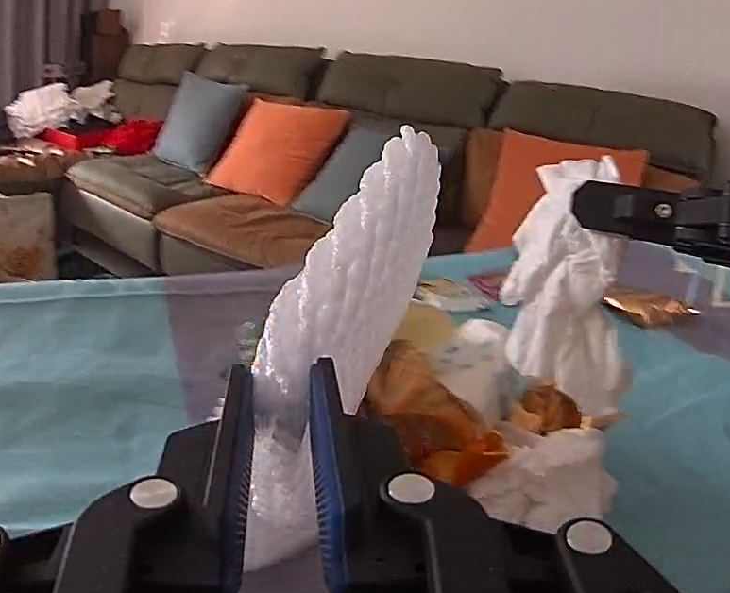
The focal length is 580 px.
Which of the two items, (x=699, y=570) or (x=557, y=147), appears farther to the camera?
(x=557, y=147)

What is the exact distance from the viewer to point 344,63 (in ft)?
6.946

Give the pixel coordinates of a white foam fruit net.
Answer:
[356,264]

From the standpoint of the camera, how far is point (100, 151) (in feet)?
7.853

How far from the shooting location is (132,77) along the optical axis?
110.20 inches

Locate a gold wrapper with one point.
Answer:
(436, 406)

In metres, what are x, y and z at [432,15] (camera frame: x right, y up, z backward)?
(0.279, 1.030, -1.980)

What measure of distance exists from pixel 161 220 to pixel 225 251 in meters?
0.334

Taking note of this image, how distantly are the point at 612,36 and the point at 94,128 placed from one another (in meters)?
2.392

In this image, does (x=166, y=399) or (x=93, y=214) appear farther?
(x=93, y=214)

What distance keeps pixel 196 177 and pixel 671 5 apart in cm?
181.1

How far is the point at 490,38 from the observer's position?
1860 millimetres

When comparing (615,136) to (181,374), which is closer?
(181,374)

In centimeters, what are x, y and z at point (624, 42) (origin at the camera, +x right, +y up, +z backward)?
(84.5, 75.6, -157.3)

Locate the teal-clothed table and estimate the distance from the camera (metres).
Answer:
(7, 406), 0.305 metres

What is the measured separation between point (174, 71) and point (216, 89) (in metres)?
0.519

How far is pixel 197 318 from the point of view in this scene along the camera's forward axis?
44.9 cm

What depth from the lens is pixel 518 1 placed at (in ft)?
5.761

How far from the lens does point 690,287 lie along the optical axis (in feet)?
2.079

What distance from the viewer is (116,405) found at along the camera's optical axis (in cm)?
33.4
